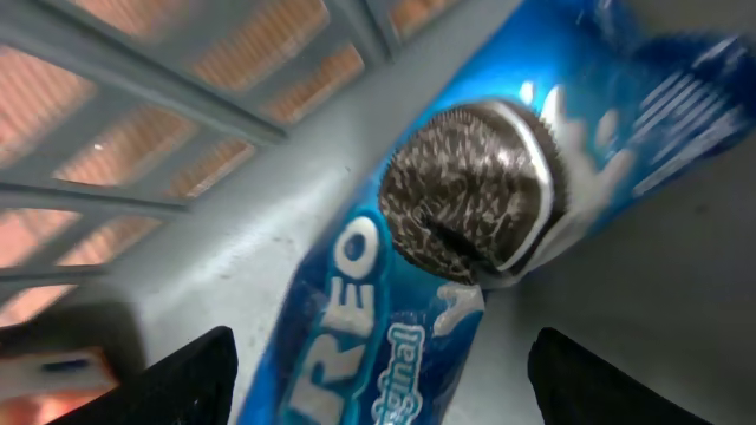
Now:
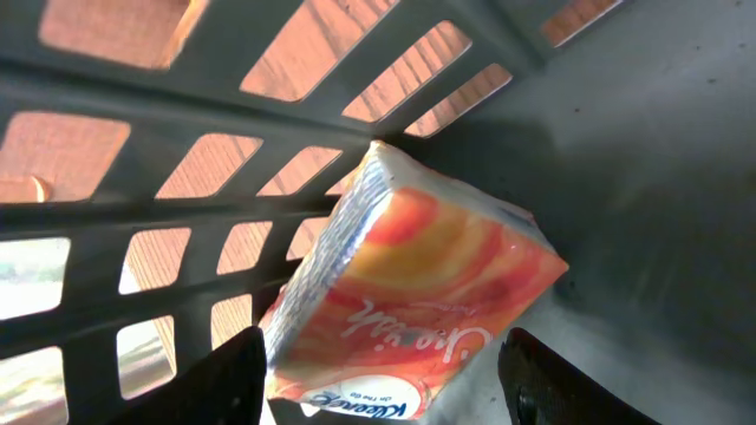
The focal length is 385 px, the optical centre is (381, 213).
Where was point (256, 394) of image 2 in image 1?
on the gripper
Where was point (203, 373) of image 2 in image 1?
on the gripper
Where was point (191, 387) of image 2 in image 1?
on the gripper
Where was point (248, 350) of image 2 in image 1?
on the gripper
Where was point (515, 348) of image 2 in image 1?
on the gripper
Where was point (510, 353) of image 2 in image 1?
on the gripper
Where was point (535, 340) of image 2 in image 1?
on the gripper
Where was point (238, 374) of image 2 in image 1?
on the gripper
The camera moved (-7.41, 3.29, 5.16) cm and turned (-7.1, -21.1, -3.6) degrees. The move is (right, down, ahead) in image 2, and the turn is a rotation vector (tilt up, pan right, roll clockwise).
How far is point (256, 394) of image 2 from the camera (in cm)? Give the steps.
Same point in image 1: it moves with the camera, so can't triangulate
Depth by eye ≈ 9.2 cm
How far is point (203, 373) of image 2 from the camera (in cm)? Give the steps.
Same point in image 1: it moves with the camera, so can't triangulate
Depth by eye ≈ 7.0 cm
